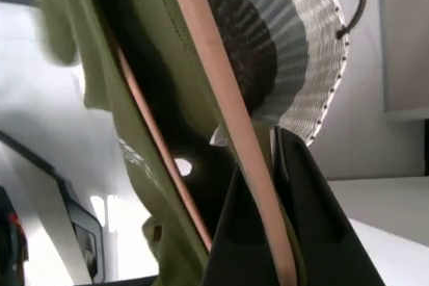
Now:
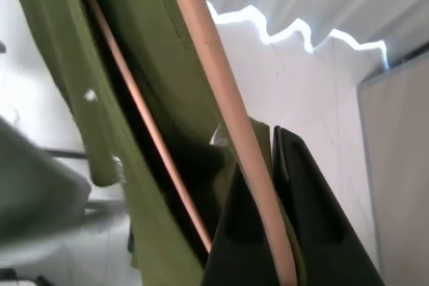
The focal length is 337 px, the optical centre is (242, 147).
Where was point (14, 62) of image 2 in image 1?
out of view
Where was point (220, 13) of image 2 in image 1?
out of view
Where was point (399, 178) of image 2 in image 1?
out of view
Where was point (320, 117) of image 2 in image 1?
out of view
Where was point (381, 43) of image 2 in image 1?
out of view
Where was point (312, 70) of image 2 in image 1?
out of view
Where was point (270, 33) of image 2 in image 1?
out of view
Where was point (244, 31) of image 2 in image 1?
out of view
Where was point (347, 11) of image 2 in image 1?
out of view
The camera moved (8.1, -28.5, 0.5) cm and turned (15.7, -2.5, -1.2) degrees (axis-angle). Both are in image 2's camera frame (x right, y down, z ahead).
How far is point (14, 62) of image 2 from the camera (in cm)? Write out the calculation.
Match in image 1: out of view, so can't triangulate
Depth by eye ~ 101.8 cm
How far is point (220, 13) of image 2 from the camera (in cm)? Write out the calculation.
Match in image 1: out of view, so can't triangulate
Depth by eye ~ 123.6 cm
